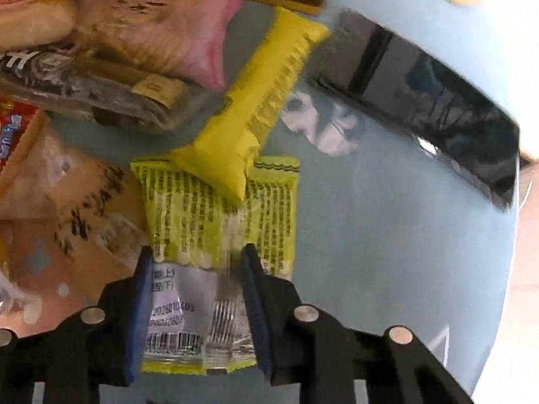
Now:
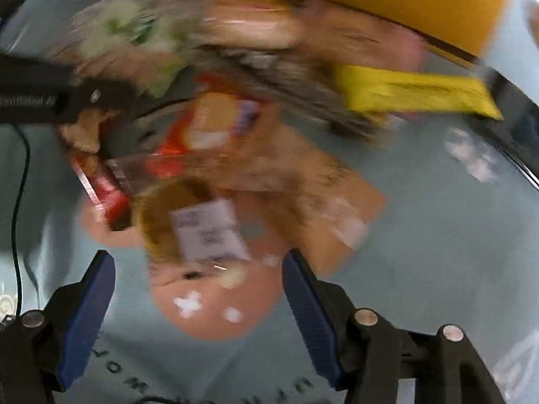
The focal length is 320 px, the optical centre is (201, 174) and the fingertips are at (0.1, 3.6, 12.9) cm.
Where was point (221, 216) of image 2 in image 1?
out of view
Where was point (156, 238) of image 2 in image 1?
out of view
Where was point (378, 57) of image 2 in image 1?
[166, 23]
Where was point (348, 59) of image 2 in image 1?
[126, 34]
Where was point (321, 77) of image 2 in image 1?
[96, 64]
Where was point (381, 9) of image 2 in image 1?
out of view
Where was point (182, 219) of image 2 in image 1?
out of view
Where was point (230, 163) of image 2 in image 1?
out of view
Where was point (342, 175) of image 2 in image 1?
[116, 186]
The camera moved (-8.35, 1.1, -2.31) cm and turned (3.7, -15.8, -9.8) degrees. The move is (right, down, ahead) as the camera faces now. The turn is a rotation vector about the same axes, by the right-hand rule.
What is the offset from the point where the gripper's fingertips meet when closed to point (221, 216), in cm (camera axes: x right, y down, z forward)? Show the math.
Same point in image 1: out of view, so can't triangulate
Depth ≈ 16.6 cm
Right of the camera = (x - centre x) · depth / focal length = (221 - 201) · 16.6 / 320 = 1.0 cm
Down from the camera = (y - centre y) · depth / focal length = (216 - 174) · 16.6 / 320 = 2.2 cm
From the fingertips = (right, down, depth) - fingertips = (1.0, 2.2, 16.6) - (0.1, 3.6, 12.9) = (0.9, -1.4, 3.7) cm
Between the fingers? no
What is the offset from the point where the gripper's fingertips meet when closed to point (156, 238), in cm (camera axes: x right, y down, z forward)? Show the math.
Same point in image 1: out of view, so can't triangulate
Depth ≈ 17.4 cm
Right of the camera = (x - centre x) · depth / focal length = (156 - 201) · 17.4 / 320 = -2.4 cm
Down from the camera = (y - centre y) · depth / focal length = (238 - 174) · 17.4 / 320 = 3.5 cm
From the fingertips = (right, down, depth) - fingertips = (-2.4, 3.5, 17.4) - (0.1, 3.6, 12.9) = (-2.5, -0.1, 4.5) cm
Between the fingers? no
